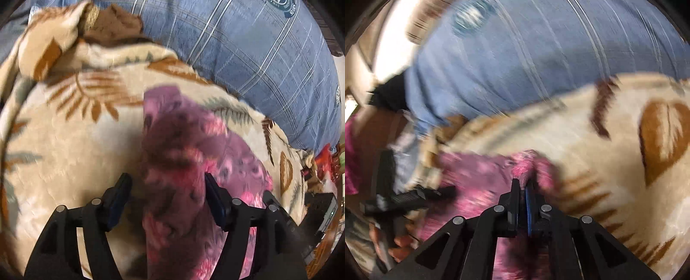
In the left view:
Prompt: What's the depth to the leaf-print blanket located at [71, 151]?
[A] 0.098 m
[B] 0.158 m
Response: A

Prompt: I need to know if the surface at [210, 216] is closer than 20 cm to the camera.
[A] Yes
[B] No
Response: A

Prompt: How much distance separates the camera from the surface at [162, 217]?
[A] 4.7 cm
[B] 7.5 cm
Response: B

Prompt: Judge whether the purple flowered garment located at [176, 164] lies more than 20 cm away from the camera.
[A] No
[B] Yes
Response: A

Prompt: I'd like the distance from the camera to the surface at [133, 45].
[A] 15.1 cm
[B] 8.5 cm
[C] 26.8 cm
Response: A

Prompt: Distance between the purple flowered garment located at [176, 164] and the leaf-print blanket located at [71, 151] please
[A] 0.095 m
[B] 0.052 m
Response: A

